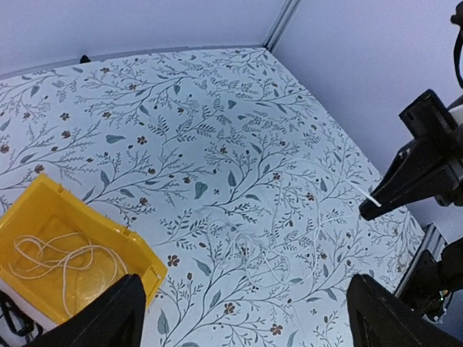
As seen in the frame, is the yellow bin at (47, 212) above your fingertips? yes
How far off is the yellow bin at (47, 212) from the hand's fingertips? 301 mm
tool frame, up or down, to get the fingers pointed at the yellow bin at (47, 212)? down
